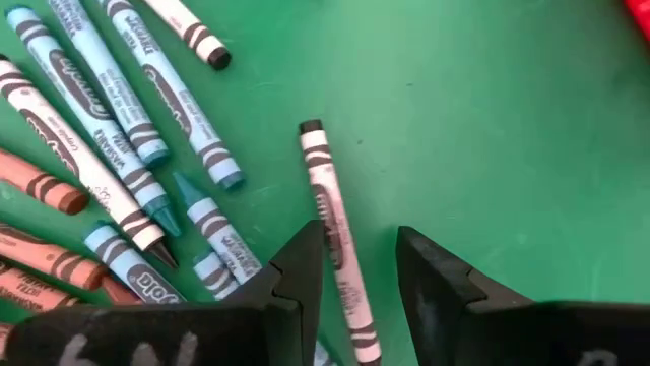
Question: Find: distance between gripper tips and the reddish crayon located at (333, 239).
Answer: 0.3 in

